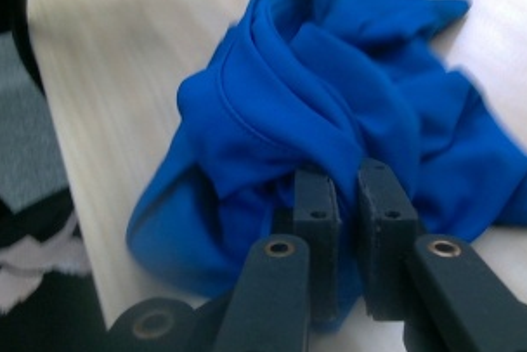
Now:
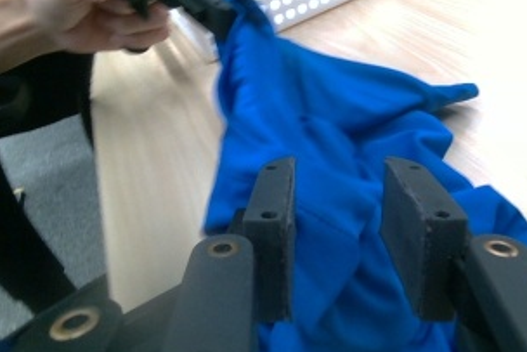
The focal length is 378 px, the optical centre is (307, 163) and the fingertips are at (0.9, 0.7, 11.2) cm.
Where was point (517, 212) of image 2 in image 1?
[479, 98]
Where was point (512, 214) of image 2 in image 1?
[474, 100]
